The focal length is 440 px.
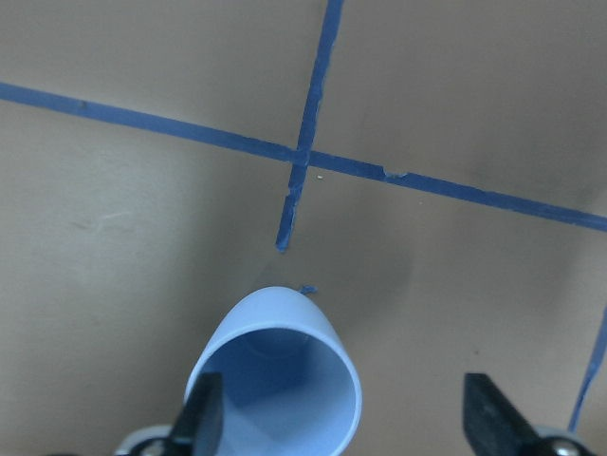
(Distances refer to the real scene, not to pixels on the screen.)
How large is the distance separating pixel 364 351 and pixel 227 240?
0.122 metres

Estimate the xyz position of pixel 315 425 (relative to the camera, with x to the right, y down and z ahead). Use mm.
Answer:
(5, 106, 238)

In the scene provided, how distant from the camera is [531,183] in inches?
11.77

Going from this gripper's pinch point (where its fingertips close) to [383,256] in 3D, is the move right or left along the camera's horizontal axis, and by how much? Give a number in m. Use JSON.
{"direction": "right", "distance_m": 0.040}

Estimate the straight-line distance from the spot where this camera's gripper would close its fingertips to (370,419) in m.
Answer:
0.178

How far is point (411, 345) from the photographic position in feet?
1.016

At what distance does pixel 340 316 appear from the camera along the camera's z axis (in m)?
0.303

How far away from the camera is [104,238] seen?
283 millimetres

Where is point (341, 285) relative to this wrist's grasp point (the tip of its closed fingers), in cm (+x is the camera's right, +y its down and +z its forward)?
(1.2, -2.0, 13.9)

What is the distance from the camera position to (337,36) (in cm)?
27.5

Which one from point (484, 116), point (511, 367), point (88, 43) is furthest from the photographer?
point (511, 367)

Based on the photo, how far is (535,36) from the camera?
284 mm

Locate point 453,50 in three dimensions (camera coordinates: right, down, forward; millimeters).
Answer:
(95, -115, 282)

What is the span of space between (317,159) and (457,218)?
0.340 feet

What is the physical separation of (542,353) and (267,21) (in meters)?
0.296

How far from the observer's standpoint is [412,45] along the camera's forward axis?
27.9 centimetres

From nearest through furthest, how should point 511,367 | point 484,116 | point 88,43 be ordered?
point 88,43, point 484,116, point 511,367

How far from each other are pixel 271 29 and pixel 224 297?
0.570 ft

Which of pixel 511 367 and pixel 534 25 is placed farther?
pixel 511 367

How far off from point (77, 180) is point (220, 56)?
0.118 m

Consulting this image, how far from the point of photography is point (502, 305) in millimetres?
310

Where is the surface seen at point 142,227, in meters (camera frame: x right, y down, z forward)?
(-0.105, -0.001, 0.284)

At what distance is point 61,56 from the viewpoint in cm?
26.5

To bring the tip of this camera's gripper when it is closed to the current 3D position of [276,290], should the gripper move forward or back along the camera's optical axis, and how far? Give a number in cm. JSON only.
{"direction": "forward", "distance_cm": 12.2}

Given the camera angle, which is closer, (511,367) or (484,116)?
(484,116)

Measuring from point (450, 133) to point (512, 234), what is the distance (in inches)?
3.24

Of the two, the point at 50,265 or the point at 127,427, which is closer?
the point at 50,265
